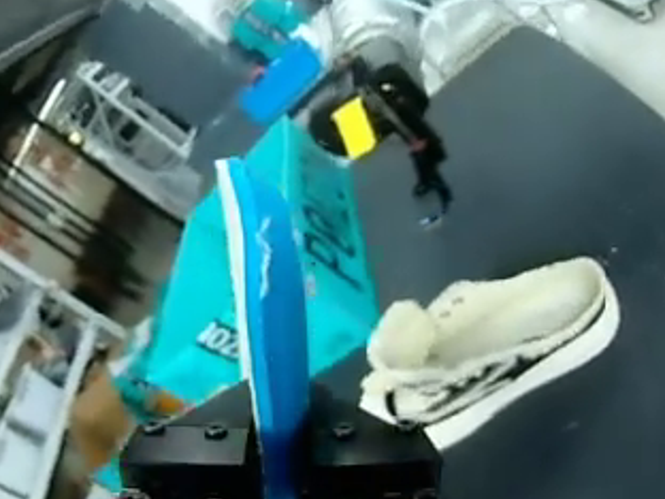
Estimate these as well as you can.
Which of these two is further from the camera: the shoebox located at (329, 259), the worktop located at (649, 235)?
1: the shoebox 2: the worktop

1: the shoebox

Can you tell how far the shoe located at (499, 335) is from the camera?
1: 0.206 metres 2: 0.384 metres

2: 0.384 metres

Which of the two, the surface at (538, 101) or the insole located at (265, 318), is further from the camera?
1: the surface at (538, 101) 2: the insole located at (265, 318)

1: the surface at (538, 101)

Need the closer of the surface at (478, 263) and the surface at (30, 438) to the camera.
1: the surface at (478, 263) 2: the surface at (30, 438)

1: the surface at (478, 263)

How much distance separates the camera from the surface at (263, 120)?
1: 2.728 metres 2: 1.518 metres 3: 0.845 metres

2: 1.518 metres

How far away does the surface at (457, 231) sit from the point where this was shot?
1: 0.844 metres 2: 0.343 metres 3: 0.538 metres 4: 1.323 metres

3: 0.538 metres

